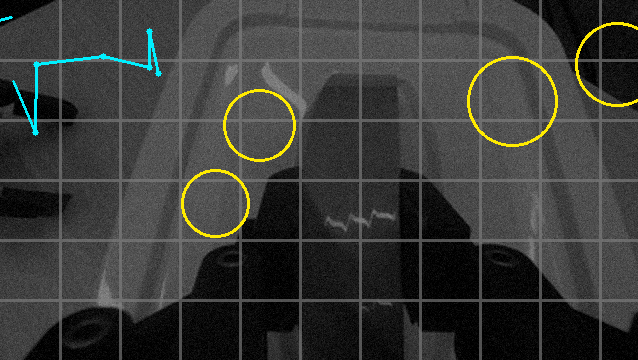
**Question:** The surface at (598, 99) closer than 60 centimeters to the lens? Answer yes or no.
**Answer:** Yes

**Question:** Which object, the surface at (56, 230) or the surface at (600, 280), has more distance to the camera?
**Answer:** The surface at (56, 230)

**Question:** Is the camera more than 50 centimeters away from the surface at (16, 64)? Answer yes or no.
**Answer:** No

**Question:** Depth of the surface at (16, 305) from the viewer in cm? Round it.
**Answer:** 25 centimeters

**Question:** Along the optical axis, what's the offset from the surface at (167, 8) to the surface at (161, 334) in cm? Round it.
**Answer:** -31 centimeters

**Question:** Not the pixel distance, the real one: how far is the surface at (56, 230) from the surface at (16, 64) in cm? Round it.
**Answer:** 19 centimeters

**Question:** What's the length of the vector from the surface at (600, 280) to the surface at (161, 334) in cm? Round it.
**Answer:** 11 centimeters

